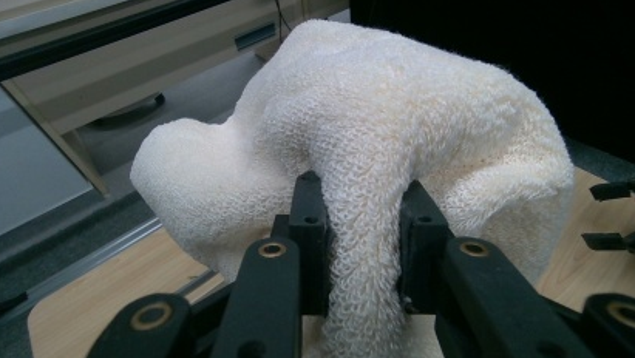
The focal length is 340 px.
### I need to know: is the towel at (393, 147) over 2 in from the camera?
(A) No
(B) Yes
B

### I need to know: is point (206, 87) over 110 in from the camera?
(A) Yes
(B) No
B

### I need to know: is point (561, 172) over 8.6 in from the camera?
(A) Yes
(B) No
B

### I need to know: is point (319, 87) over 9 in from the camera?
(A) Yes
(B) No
B

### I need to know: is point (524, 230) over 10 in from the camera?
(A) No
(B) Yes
A

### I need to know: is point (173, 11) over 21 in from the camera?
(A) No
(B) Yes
B

